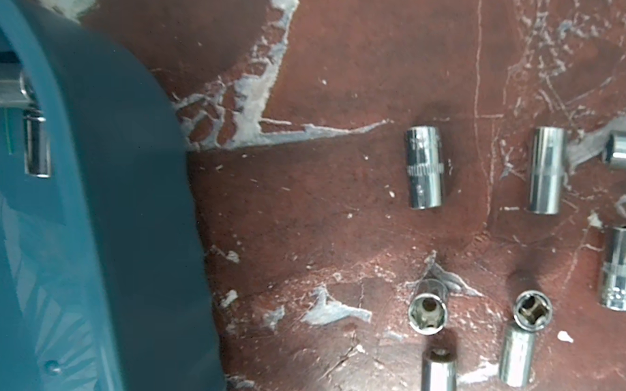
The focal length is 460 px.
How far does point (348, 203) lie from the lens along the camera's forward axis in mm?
167

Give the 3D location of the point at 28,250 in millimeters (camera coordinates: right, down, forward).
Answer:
(-103, 21, 205)

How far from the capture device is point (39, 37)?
11.8 cm

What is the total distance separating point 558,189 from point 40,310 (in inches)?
7.81

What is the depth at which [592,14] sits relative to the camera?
137 mm

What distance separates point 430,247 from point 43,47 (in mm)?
114

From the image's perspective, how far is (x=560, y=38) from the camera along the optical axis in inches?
5.53

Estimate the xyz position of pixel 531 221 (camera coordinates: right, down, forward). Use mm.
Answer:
(76, 8, 147)

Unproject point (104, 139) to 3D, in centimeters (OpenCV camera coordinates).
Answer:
(-4.8, -1.2, 12.8)

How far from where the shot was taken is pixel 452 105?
15.3cm

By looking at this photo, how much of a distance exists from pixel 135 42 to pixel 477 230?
136 millimetres

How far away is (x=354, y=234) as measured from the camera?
0.549 feet

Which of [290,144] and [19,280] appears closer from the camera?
[290,144]

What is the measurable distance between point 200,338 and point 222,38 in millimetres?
96

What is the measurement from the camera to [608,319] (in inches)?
5.51

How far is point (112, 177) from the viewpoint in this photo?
0.129m

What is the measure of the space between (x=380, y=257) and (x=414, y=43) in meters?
0.070

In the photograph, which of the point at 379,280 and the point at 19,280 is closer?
the point at 379,280

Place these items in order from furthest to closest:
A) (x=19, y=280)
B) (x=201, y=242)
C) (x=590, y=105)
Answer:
(x=19, y=280), (x=201, y=242), (x=590, y=105)

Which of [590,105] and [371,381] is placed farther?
[371,381]

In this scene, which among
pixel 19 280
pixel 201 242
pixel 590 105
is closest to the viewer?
pixel 590 105

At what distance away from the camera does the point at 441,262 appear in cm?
15.8

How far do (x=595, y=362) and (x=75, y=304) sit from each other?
0.646ft
